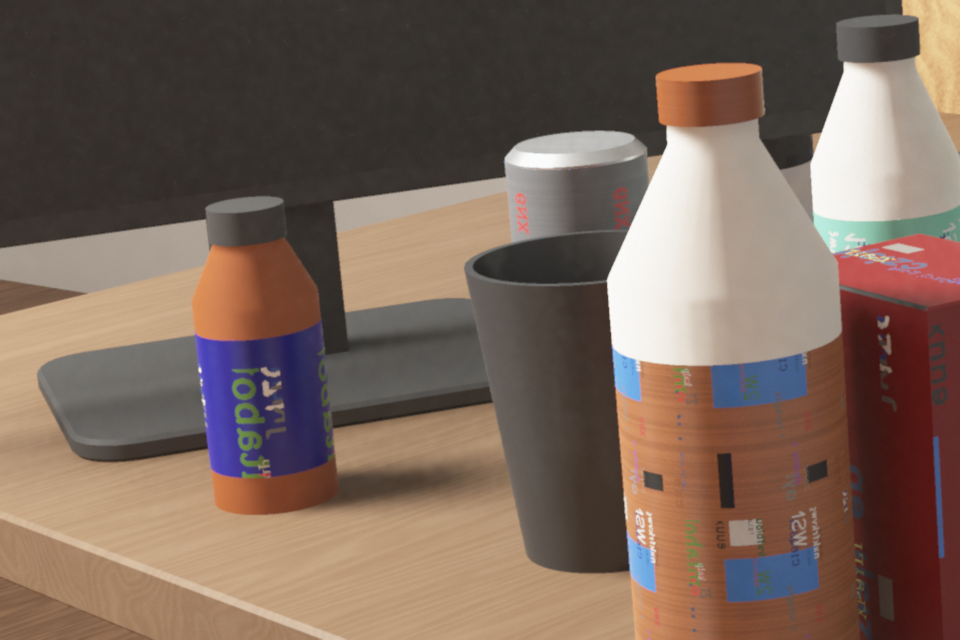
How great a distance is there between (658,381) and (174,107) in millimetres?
470

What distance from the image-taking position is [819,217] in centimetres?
98.6

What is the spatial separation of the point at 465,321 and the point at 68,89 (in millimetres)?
226

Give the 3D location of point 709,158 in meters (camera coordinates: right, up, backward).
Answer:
(0.064, 0.045, -0.750)

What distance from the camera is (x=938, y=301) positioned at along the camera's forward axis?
2.513 feet

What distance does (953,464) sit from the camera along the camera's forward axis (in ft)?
2.54

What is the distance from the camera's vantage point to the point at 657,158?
168.2cm

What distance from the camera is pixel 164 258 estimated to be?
17.694ft

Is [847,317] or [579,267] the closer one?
[847,317]

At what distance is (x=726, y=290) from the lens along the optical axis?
740 mm

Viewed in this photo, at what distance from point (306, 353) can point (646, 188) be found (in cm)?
14.6

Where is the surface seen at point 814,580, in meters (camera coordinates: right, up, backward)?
(0.096, -0.075, -0.765)

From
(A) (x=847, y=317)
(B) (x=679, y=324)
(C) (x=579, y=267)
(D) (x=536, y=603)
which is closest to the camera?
(B) (x=679, y=324)

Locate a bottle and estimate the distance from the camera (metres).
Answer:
[731, 386], 0.745 metres

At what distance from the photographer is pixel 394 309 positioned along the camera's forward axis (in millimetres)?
1300

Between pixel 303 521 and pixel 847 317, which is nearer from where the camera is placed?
pixel 847 317

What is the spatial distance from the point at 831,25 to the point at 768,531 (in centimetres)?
53.8

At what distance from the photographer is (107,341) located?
1331 millimetres
